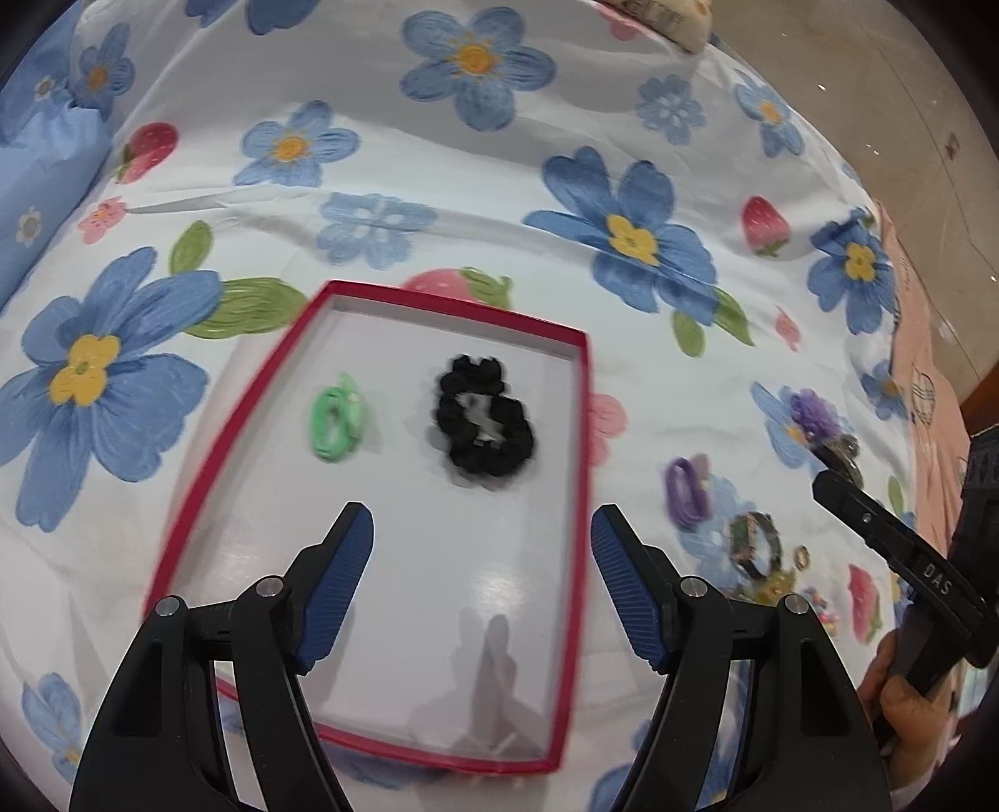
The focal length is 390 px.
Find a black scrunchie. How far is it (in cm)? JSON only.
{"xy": [476, 455], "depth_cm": 22.0}
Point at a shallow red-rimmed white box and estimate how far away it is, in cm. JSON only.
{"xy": [449, 666], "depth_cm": 16.2}
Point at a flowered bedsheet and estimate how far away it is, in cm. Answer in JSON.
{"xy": [629, 190], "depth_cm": 42.7}
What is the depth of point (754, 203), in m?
0.433
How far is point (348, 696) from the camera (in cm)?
14.3
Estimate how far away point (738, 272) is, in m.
0.465
